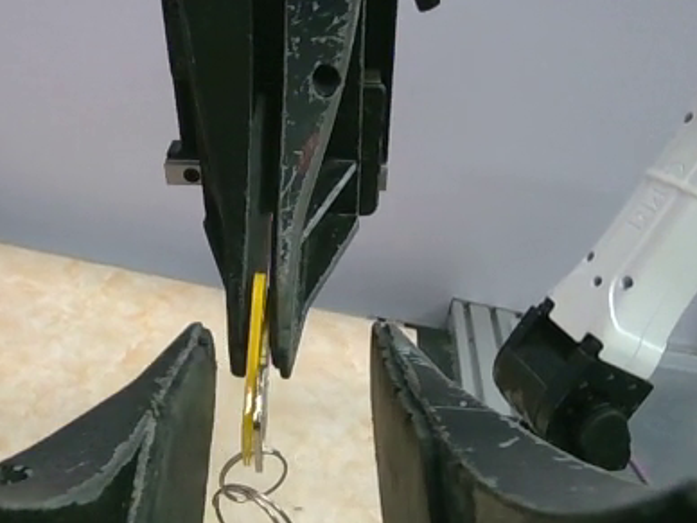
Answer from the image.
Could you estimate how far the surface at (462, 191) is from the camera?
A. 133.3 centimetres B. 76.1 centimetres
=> B
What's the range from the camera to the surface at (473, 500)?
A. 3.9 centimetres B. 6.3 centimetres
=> B
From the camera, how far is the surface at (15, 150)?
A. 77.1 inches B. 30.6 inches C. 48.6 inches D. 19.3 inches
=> B
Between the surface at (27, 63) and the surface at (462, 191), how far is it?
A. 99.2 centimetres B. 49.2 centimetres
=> B
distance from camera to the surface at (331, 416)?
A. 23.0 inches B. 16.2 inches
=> A
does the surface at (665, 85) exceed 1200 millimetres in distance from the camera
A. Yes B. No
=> B
